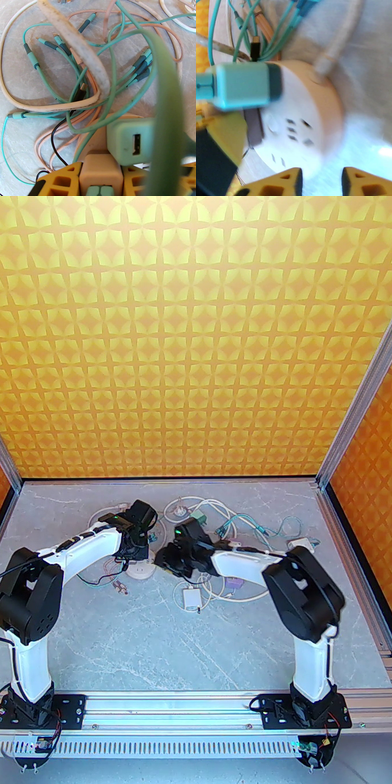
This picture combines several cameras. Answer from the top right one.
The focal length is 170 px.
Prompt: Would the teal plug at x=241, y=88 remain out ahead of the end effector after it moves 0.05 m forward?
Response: no

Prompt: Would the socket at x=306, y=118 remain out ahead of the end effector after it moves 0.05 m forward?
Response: no

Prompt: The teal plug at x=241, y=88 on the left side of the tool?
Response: yes

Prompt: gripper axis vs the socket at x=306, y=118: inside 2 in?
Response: yes

